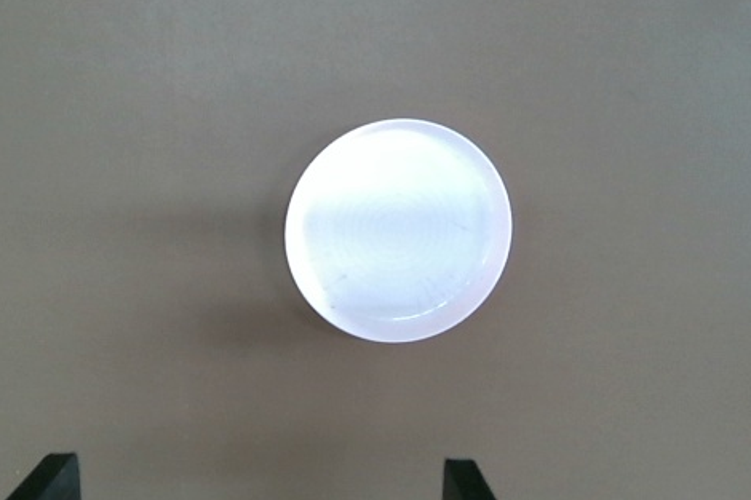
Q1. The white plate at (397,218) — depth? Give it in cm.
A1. 50.9 centimetres

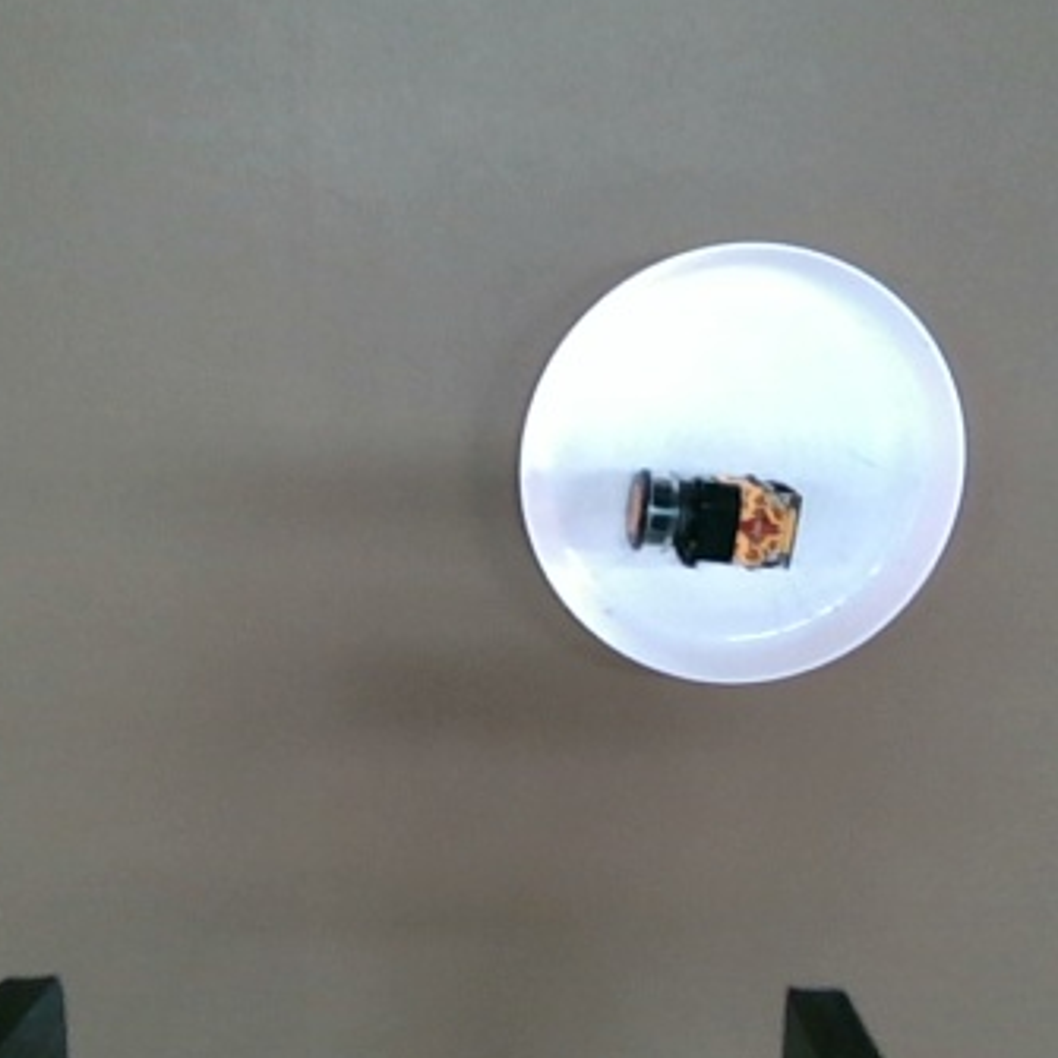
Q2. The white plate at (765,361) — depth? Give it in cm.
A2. 50.6 centimetres

